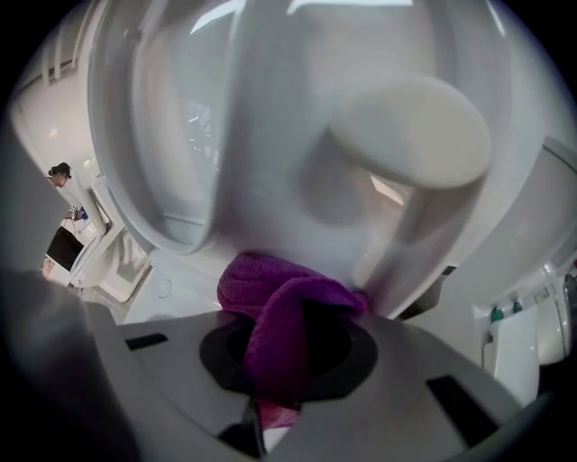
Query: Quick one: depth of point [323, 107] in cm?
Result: 7.4 cm
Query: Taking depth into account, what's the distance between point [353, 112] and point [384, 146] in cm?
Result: 3.1 cm
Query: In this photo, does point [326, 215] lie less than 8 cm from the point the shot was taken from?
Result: no
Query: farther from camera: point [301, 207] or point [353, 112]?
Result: point [301, 207]
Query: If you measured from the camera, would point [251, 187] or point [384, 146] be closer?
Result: point [384, 146]
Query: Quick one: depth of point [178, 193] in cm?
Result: 16.2 cm
